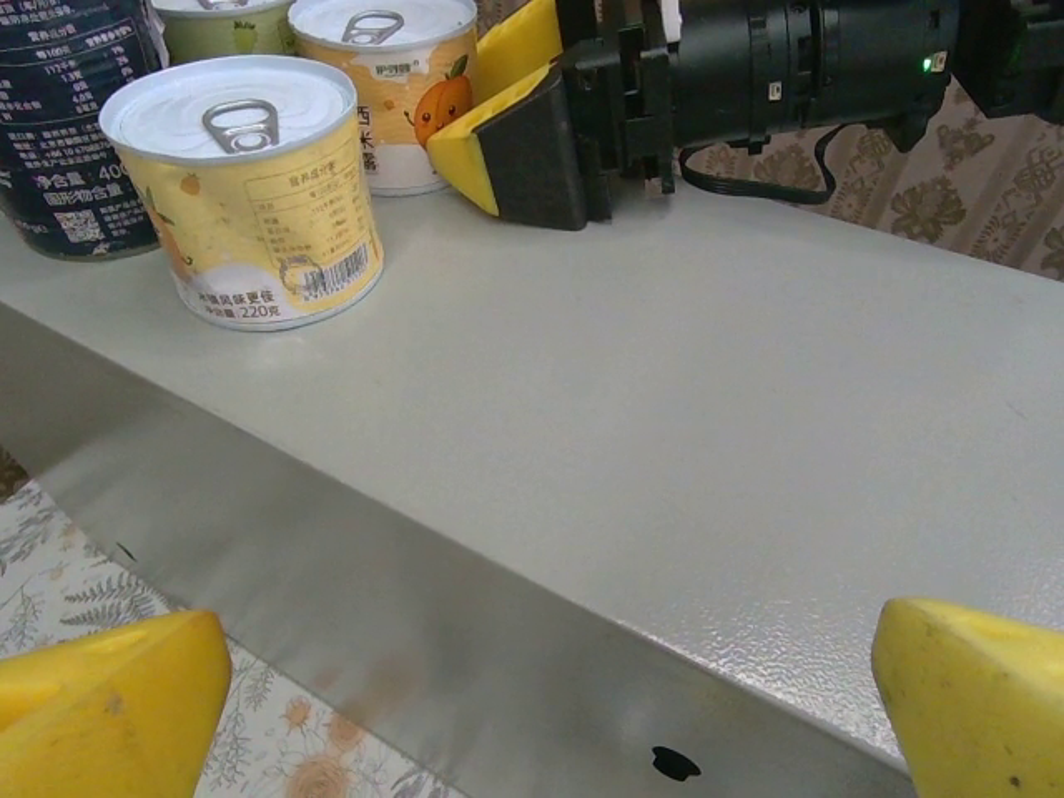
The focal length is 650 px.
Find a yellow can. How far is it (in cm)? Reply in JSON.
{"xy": [238, 148], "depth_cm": 18.2}
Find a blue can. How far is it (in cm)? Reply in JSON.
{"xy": [68, 50], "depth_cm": 19.7}
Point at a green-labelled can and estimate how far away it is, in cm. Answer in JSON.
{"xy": [205, 29], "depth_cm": 25.7}
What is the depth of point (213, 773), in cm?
43.4
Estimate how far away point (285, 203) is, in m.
0.20
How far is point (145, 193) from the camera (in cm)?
19.0
